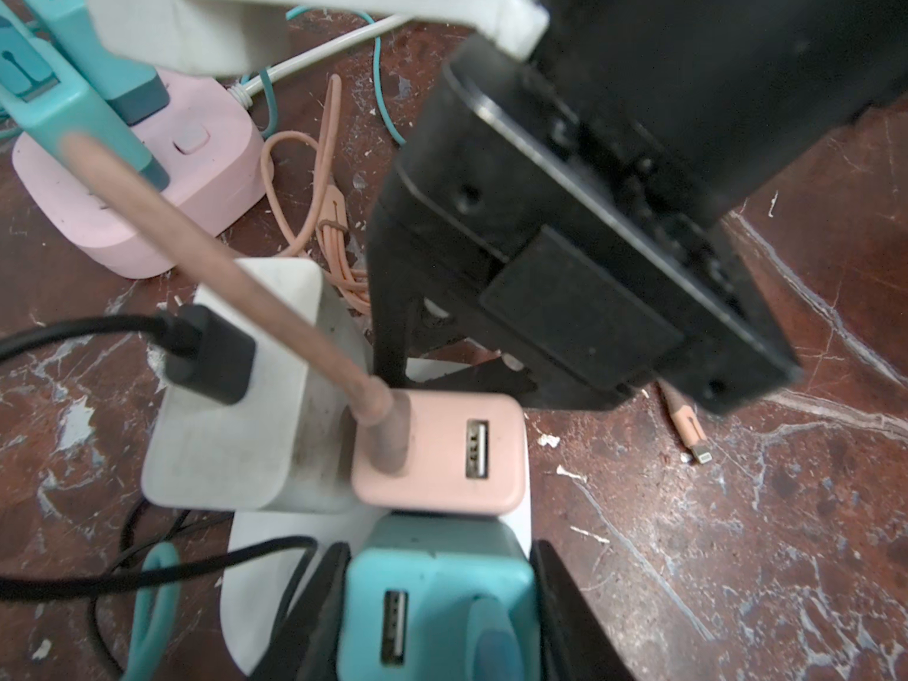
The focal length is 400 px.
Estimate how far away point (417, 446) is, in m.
0.091
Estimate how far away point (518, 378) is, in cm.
10.5
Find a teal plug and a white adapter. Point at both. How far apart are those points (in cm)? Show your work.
Teal plug: pixel (438, 572), depth: about 7.5 cm
White adapter: pixel (256, 454), depth: about 8.5 cm
Difference in the image plane: about 4.3 cm
Depth difference = 8.5 - 7.5 = 1.0 cm
Distance = sqrt(difference in the image plane^2 + depth difference^2) = sqrt(4.3^2 + 1.0^2) = 4.4 cm
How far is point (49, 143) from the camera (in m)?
0.139
